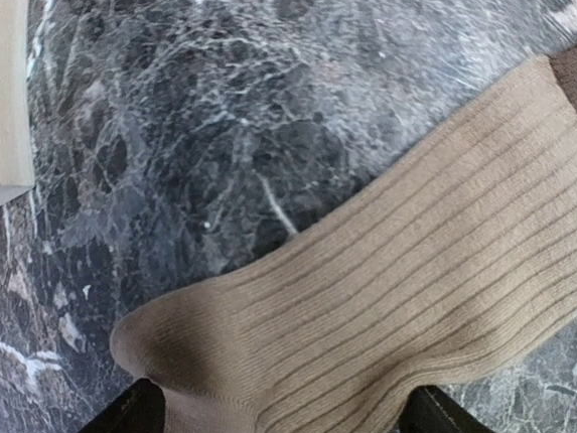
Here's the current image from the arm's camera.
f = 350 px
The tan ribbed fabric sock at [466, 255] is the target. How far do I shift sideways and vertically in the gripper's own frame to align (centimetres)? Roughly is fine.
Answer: 5 to the right, 4 up
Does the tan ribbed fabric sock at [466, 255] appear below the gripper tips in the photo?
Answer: no
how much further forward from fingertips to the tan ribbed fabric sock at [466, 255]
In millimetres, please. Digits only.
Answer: 12
